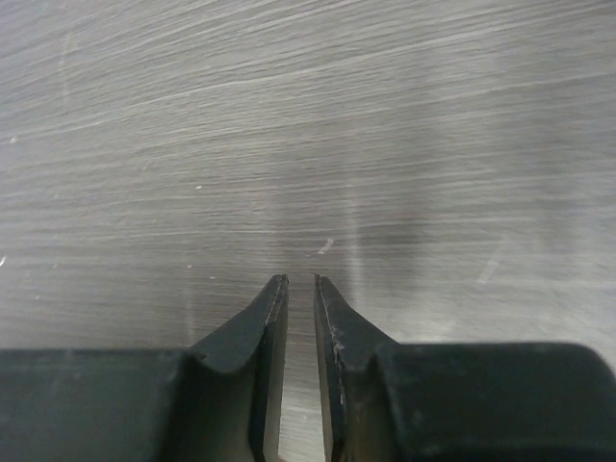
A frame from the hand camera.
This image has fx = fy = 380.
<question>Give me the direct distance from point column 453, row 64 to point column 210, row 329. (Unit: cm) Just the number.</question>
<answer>22.8</answer>
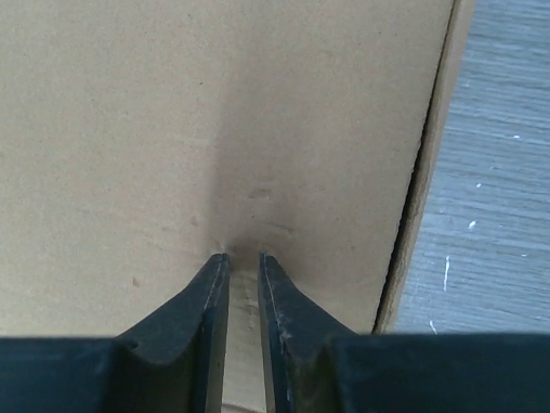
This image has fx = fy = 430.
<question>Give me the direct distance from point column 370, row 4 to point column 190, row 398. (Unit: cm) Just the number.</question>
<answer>12.7</answer>
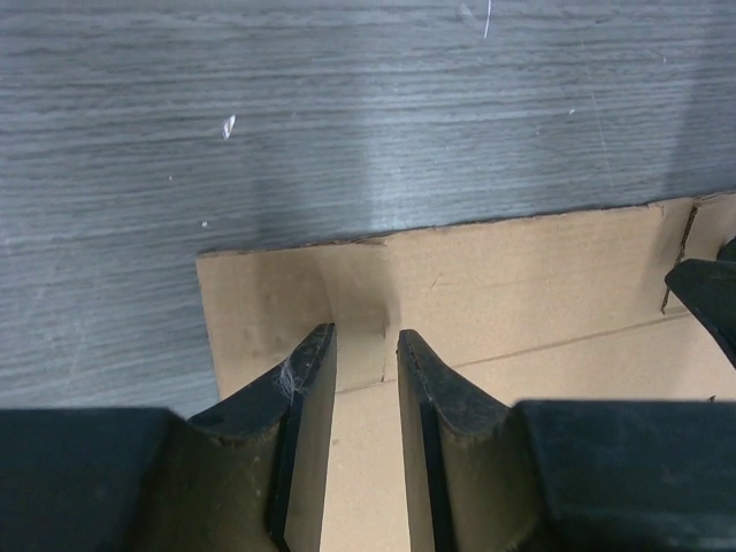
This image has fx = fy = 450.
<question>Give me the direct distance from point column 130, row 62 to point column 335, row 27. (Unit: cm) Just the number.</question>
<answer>5.2</answer>
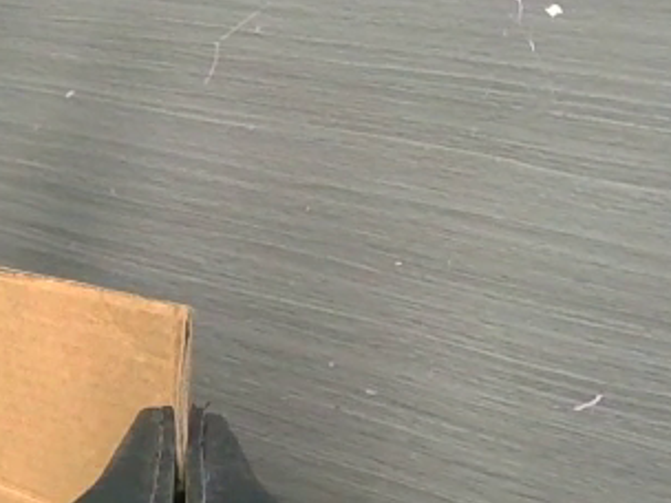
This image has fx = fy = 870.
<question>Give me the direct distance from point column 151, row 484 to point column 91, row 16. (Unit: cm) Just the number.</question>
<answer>46.0</answer>
